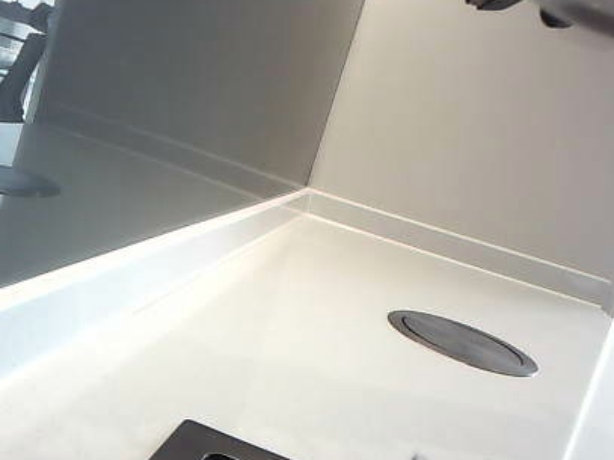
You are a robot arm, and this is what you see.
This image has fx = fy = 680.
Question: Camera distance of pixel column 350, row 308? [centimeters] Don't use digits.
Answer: Seventy-nine centimetres.

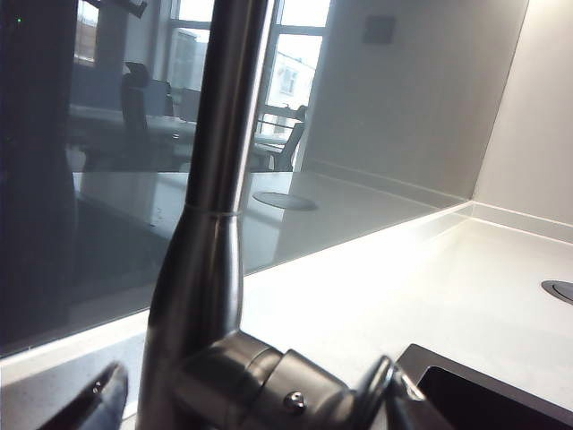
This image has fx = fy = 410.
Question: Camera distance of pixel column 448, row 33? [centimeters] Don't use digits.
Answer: Sixty-two centimetres.

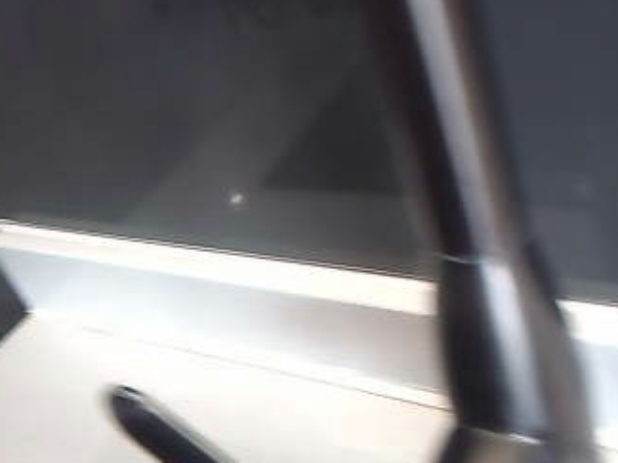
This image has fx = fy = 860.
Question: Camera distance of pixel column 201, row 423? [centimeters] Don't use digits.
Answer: Forty centimetres.

